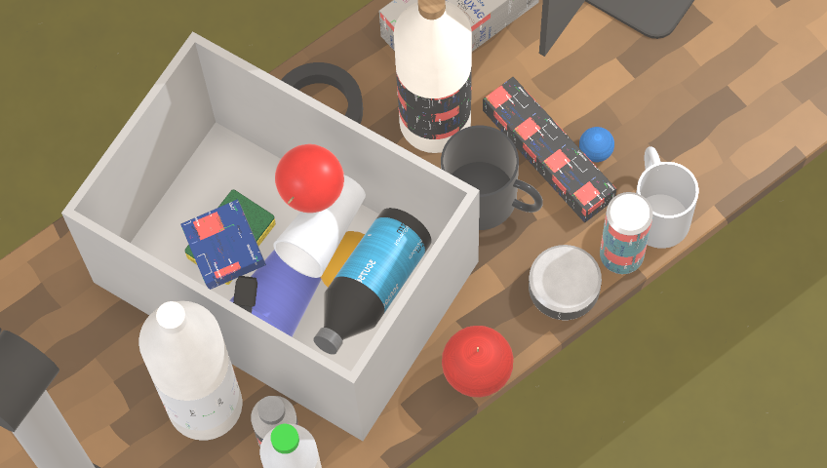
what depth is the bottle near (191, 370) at Maybe 2.25 metres.
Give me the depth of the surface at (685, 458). The surface at (685, 458) sits about 3.09 metres away.
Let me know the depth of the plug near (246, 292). It's roughly 2.42 metres from the lens.
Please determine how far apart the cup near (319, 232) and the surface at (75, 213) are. My estimate is 0.27 metres.
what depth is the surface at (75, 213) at It's 2.34 metres away.
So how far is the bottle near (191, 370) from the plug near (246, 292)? Looks like 0.19 metres.
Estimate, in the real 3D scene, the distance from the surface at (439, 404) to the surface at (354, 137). ~0.33 metres
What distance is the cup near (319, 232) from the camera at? Roughly 2.39 metres from the viewpoint.
